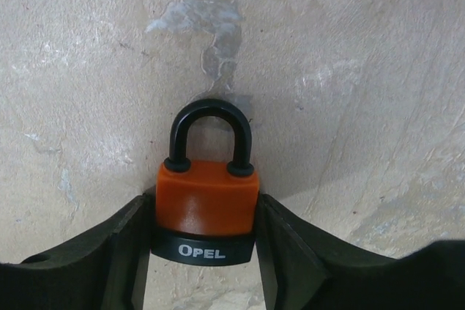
**Question:** Please check if the padlock's width goes beyond 9 centimeters.
**Answer:** No.

